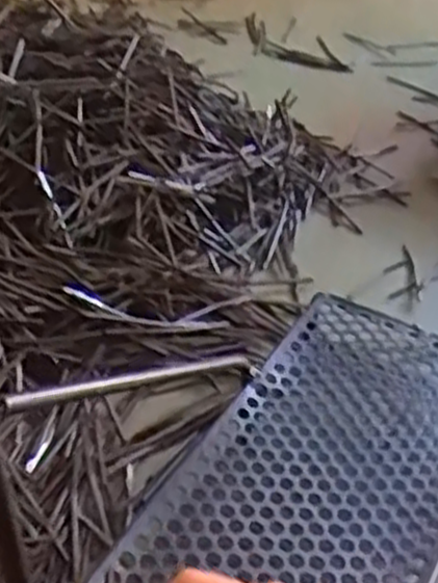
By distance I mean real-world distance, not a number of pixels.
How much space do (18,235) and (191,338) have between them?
175mm

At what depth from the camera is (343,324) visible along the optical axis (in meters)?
0.556

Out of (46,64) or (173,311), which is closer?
(173,311)

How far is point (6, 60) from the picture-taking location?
767 mm

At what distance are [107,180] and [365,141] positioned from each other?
1.188 feet

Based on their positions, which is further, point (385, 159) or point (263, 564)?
point (385, 159)

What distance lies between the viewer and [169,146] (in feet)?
2.587

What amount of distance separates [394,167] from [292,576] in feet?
1.723

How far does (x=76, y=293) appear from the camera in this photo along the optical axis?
2.052ft

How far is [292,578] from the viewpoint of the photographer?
1.635 ft

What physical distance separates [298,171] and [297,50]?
0.407 meters

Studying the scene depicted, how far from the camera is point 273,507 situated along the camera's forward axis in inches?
20.95

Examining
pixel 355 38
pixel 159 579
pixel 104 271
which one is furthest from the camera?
pixel 355 38

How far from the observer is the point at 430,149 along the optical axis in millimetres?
940

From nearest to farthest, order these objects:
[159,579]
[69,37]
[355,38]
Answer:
1. [159,579]
2. [69,37]
3. [355,38]

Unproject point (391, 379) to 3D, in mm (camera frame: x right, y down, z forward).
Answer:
(115, 59, 548)

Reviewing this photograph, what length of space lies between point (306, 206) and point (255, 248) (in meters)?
0.094

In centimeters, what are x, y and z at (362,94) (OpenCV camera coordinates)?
(18.3, -25.2, 105.3)

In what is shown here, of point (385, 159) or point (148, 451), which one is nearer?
point (148, 451)

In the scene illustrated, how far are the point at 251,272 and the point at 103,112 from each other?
0.680 feet

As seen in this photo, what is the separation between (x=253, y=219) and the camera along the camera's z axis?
0.782 meters

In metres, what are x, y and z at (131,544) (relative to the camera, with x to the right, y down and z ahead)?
(-0.053, 0.155, 0.506)

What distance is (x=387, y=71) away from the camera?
113.0cm
